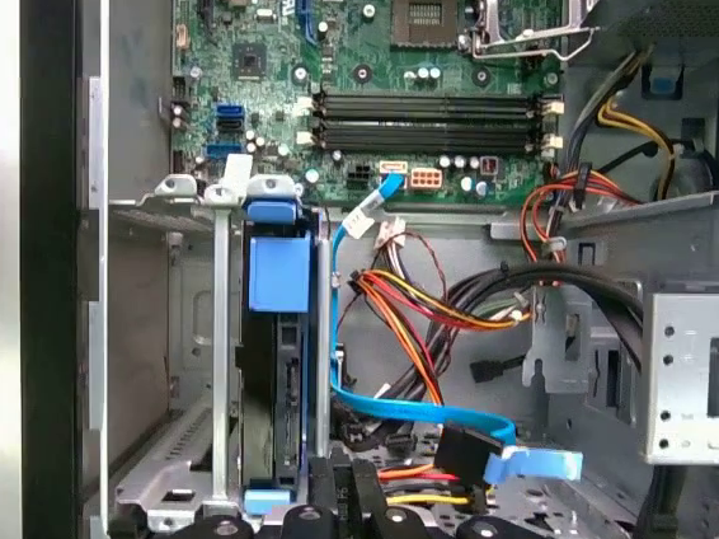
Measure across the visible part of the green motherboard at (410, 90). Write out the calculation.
Actual span: about 24.2 cm
Opposite edges: (174, 90), (559, 90)
Apparent span = 559 - 174 = 385 px
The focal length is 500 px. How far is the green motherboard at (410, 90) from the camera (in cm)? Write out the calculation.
Depth = focal length * actual span / apparent span = 500 * 24.2 / 385 = 31.4 cm
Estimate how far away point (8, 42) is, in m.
0.335
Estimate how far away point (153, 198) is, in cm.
18.5
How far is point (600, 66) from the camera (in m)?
0.323
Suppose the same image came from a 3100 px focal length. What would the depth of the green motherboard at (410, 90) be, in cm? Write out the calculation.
Depth = focal length * actual span / apparent span = 3100 * 24.2 / 385 = 194.9 cm
